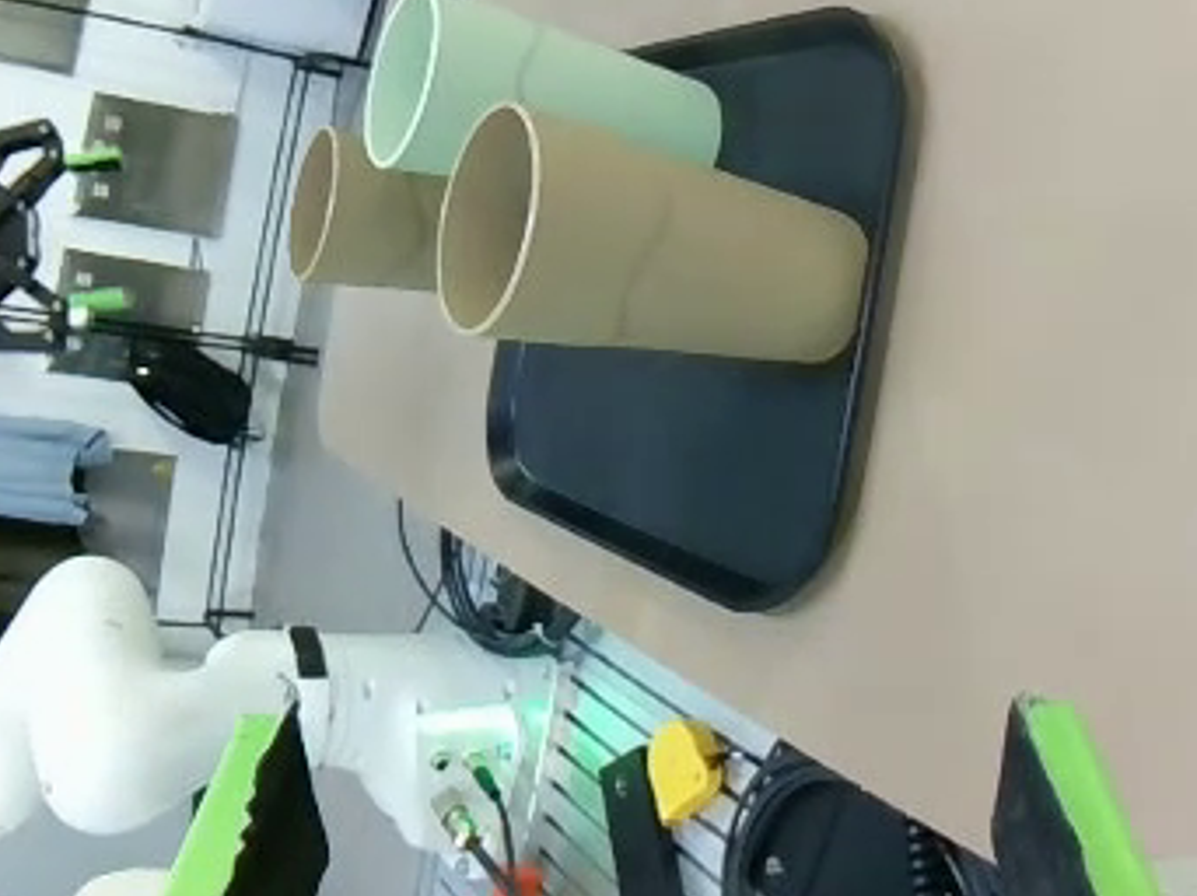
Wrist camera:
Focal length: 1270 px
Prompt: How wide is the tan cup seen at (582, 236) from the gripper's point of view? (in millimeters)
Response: 67 millimeters.

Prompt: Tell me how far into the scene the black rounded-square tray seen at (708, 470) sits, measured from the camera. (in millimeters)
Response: 592 millimeters.

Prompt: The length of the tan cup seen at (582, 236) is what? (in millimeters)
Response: 167 millimeters.

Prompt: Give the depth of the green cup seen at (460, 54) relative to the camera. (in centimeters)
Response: 52.7 centimeters.

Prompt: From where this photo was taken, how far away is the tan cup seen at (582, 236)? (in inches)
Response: 16.7 inches.

